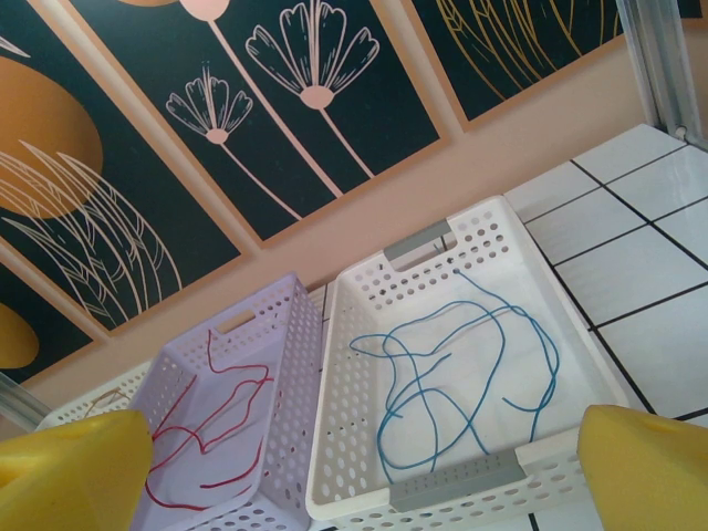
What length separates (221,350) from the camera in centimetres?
66.1

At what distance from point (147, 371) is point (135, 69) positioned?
408 mm

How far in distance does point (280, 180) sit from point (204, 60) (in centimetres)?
18.1

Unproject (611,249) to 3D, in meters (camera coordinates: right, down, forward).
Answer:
(0.254, -0.020, 0.428)

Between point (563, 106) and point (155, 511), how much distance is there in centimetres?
71.4

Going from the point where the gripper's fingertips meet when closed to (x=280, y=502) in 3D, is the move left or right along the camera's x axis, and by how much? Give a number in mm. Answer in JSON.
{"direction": "left", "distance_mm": 61}

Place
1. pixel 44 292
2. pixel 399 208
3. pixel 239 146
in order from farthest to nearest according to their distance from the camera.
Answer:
pixel 44 292, pixel 399 208, pixel 239 146

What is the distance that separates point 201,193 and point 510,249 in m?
0.440

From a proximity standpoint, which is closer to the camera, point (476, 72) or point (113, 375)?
point (476, 72)

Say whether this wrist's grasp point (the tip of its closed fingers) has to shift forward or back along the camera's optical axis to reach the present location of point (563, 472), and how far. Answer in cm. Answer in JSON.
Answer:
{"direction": "forward", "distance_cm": 16.0}

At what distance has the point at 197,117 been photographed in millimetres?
589

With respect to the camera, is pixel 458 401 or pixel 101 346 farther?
pixel 101 346

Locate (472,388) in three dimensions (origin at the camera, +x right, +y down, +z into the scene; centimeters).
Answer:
(10.6, 10.6, 38.9)

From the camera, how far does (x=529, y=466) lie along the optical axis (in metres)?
0.235

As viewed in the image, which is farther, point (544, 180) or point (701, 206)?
point (544, 180)

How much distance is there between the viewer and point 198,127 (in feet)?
1.954

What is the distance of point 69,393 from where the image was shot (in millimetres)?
865

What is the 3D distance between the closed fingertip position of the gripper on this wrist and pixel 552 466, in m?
0.200

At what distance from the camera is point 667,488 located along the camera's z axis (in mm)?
67

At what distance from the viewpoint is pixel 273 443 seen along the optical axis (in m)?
0.376

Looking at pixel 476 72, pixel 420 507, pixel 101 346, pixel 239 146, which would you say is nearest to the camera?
pixel 420 507

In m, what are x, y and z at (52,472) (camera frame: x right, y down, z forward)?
(-0.047, 0.031, 0.067)

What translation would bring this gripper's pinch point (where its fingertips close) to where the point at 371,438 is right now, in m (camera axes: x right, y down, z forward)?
(0.014, 0.119, 0.304)

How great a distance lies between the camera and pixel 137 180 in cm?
63.6

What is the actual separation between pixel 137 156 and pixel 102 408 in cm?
40.5

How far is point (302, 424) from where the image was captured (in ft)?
1.431

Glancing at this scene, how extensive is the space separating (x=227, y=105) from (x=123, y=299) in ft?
1.274
